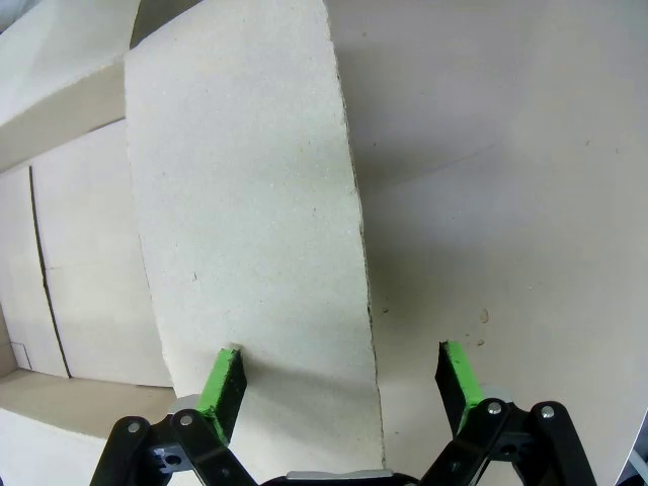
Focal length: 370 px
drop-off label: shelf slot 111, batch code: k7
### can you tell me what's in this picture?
a black gripper with green-tipped fingers is over a pale surface, next to an open cardboard box with a flap folded out.

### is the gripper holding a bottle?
no, there's no bottle in the gripper.

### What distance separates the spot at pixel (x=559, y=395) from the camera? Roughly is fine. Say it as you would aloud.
Twenty-six centimetres

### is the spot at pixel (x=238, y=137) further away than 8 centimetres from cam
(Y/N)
Y

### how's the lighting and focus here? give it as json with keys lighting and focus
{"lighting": "fairly bright with soft shadows", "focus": "mostly clear"}

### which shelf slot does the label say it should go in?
shelf slot 111

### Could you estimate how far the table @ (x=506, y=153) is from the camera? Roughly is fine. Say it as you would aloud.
Twenty-four centimetres

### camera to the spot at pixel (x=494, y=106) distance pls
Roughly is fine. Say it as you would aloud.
Twenty-three centimetres

